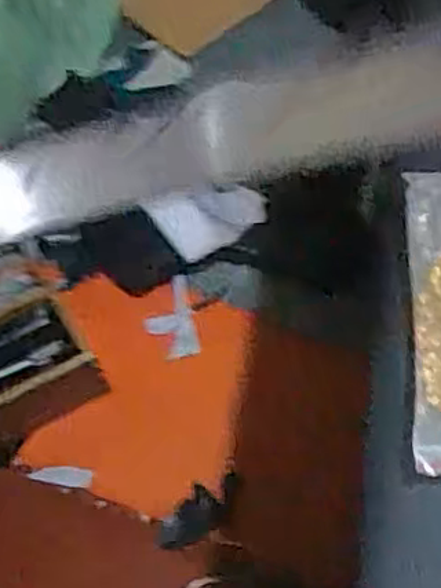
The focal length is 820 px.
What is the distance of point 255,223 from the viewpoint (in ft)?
3.583

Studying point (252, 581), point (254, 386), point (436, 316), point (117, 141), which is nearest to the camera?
point (436, 316)

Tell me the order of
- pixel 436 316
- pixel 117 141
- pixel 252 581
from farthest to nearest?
pixel 117 141, pixel 252 581, pixel 436 316

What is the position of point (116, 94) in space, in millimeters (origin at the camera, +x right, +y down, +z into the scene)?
(-126, -246, 1135)

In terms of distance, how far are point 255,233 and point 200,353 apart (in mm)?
171

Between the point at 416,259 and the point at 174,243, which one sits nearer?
the point at 416,259

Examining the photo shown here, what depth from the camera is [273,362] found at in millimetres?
1021

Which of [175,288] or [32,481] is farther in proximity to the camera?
[175,288]

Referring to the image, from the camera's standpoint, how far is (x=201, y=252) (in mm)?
1064

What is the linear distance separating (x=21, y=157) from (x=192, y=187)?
20.8 centimetres

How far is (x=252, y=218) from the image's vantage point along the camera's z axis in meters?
1.104

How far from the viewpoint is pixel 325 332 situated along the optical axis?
1022 millimetres

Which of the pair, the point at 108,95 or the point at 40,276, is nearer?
the point at 40,276

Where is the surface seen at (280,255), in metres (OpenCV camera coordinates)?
(0.078, -0.047, 1.066)

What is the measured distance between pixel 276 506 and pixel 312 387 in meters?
0.160

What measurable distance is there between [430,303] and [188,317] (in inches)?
22.22

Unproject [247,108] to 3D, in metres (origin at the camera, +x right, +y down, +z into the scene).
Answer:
(0.039, -0.234, 1.122)

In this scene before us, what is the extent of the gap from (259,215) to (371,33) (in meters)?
0.368

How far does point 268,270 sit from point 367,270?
12.6 cm

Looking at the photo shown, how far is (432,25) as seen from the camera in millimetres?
1278

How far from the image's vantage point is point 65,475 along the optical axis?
95.2 cm

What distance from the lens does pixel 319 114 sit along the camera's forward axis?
3.551 feet

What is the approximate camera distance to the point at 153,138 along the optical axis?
113.2cm
